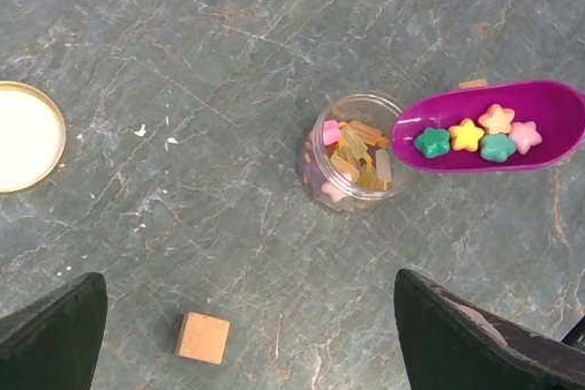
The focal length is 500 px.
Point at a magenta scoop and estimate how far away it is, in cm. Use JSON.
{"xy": [571, 114], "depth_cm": 31.9}
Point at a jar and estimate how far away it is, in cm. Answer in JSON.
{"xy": [346, 195], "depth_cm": 38.0}
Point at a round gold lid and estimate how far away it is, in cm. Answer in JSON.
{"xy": [0, 130], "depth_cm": 36.5}
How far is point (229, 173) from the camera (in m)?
0.40
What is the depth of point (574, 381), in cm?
6.8
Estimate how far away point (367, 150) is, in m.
0.40
